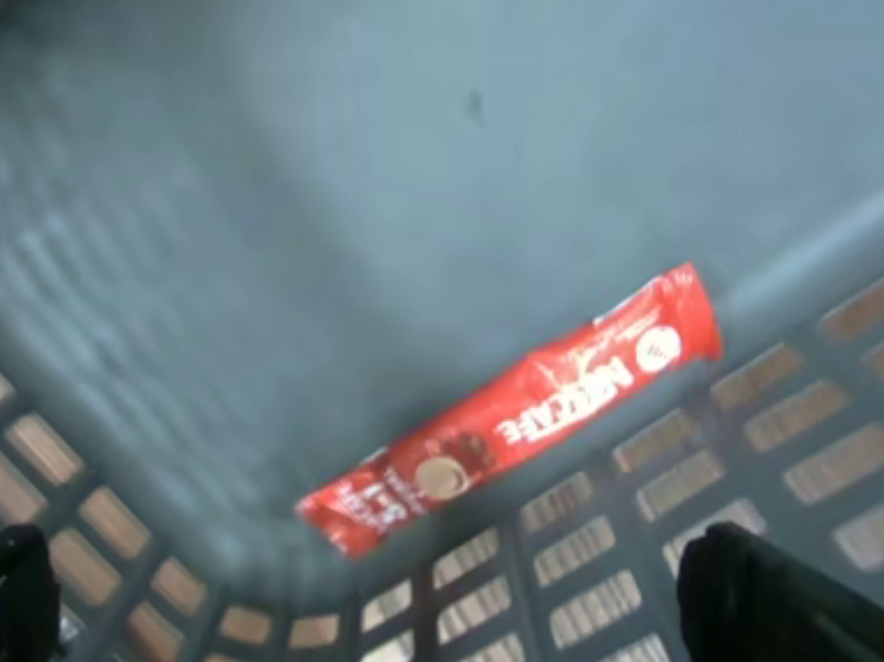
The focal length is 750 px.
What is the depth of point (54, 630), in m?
0.097
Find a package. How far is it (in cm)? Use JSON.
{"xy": [651, 334], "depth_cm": 23.6}
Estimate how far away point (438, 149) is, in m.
0.236
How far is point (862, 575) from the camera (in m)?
0.155
